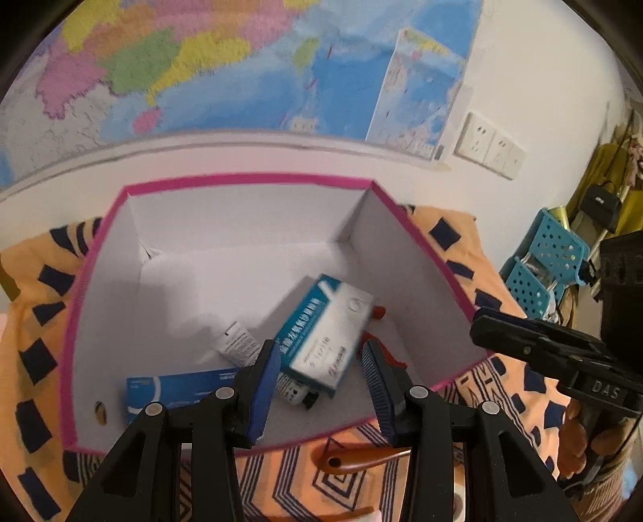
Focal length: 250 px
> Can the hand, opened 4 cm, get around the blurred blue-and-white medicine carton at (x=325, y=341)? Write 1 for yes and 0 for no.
0
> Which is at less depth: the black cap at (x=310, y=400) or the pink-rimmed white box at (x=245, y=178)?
the black cap
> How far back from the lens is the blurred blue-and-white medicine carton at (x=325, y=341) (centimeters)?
21 cm
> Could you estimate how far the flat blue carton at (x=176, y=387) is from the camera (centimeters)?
15 cm
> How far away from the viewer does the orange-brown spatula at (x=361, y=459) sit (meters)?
0.16 m
